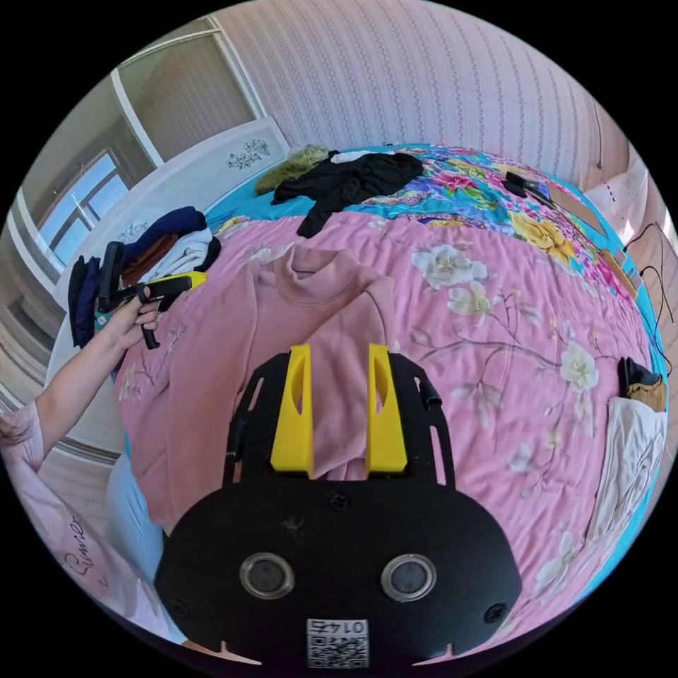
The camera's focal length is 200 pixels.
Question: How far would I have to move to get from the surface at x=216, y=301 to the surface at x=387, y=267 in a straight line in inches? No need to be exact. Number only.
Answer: 17

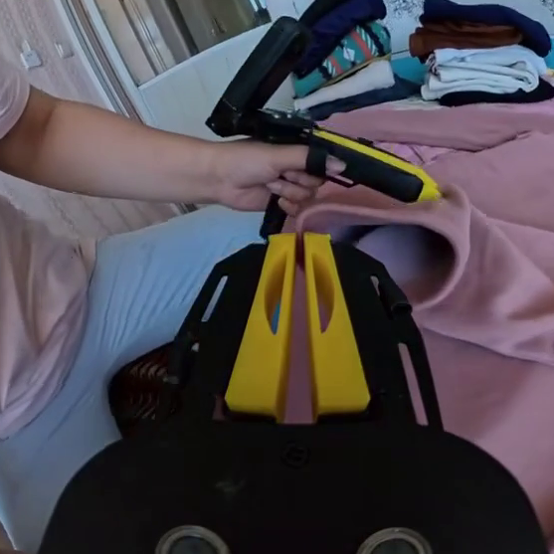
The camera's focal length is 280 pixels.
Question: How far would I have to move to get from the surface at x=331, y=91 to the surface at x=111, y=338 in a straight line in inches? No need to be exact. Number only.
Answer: 35

